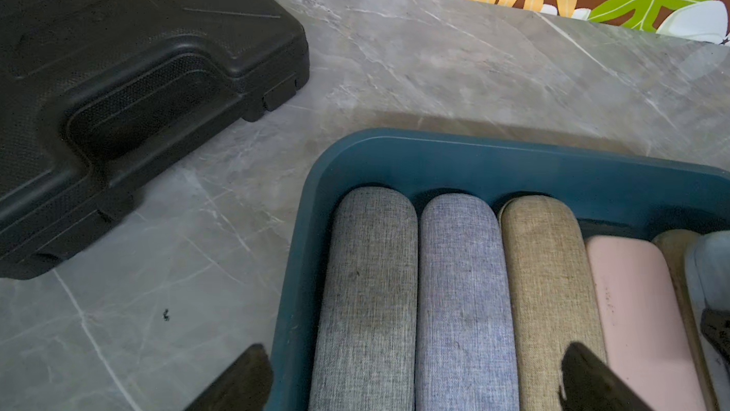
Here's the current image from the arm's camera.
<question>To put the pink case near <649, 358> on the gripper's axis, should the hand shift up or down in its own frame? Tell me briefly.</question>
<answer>The gripper should go down.</answer>
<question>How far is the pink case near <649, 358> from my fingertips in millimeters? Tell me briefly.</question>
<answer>221 mm.</answer>
